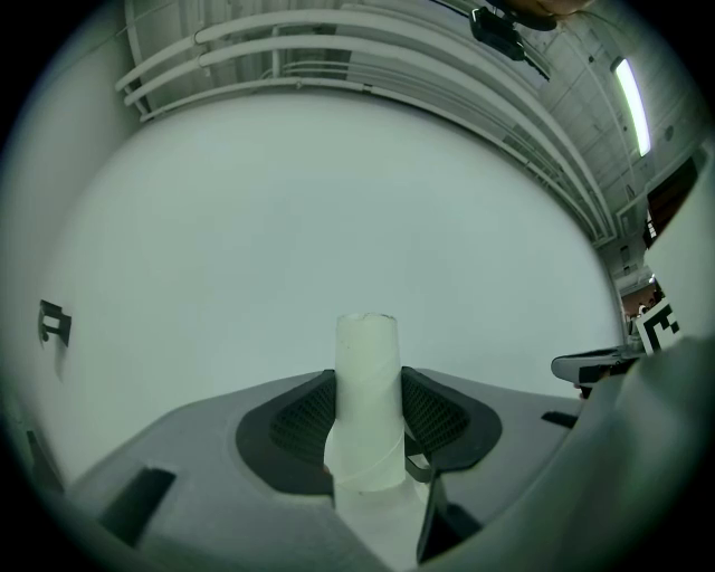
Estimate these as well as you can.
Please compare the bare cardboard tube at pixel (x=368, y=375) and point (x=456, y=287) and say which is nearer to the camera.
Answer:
the bare cardboard tube at pixel (x=368, y=375)
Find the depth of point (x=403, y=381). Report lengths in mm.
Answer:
92mm
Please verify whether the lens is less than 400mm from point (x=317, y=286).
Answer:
yep
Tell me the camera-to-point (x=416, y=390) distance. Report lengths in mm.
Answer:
77mm
